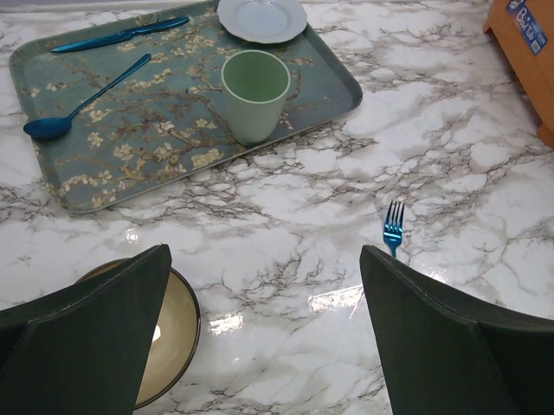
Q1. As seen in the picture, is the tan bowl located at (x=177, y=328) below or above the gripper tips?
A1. In the picture, the tan bowl located at (x=177, y=328) is below the gripper tips.

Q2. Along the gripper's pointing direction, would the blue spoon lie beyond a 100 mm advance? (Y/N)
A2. Y

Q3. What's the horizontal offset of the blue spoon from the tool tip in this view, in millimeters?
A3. From here, 287 mm left.

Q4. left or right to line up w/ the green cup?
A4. Left!

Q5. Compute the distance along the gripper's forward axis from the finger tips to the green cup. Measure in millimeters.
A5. The green cup: 312 mm.

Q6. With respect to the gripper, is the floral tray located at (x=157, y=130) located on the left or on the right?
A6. My answer: left.

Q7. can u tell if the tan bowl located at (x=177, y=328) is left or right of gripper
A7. Hmm, left.

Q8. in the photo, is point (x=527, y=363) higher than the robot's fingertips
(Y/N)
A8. N.

